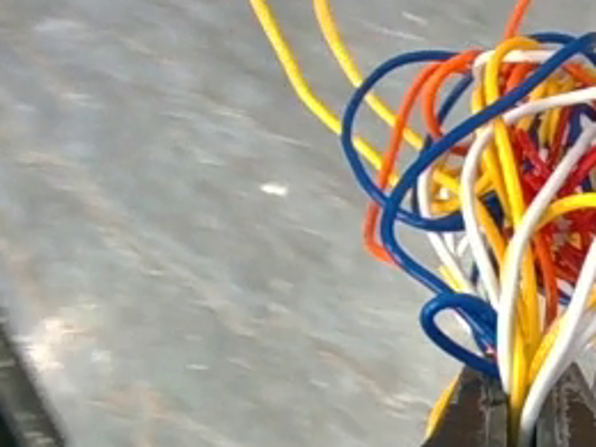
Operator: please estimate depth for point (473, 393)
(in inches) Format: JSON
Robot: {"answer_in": 4.9}
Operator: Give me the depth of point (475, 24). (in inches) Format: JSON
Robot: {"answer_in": 12.1}
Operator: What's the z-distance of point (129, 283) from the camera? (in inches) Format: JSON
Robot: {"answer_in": 14.9}
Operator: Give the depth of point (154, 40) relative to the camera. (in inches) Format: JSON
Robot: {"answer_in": 15.1}
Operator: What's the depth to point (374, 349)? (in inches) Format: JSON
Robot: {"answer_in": 12.4}
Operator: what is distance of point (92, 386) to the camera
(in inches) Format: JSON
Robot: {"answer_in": 15.0}
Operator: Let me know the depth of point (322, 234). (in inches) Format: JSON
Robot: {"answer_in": 13.0}
